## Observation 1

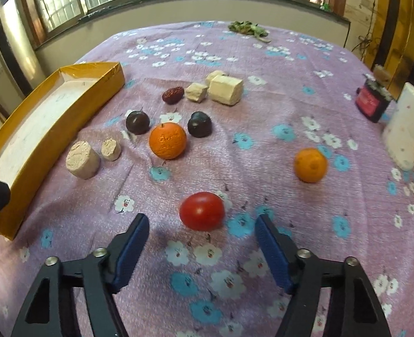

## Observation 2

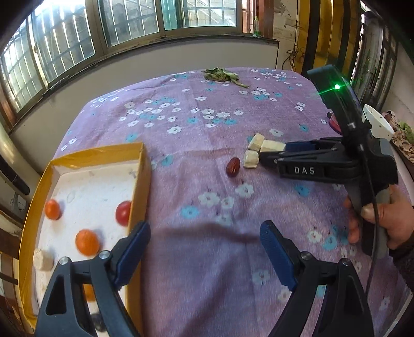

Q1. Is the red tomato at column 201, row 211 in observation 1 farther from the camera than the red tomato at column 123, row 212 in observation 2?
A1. No.

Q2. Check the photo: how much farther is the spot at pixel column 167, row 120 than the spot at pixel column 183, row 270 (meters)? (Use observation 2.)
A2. About 0.154 m.

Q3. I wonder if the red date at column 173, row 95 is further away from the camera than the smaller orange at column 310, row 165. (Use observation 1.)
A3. Yes.

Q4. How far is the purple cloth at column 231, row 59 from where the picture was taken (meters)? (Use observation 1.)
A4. About 0.284 m.

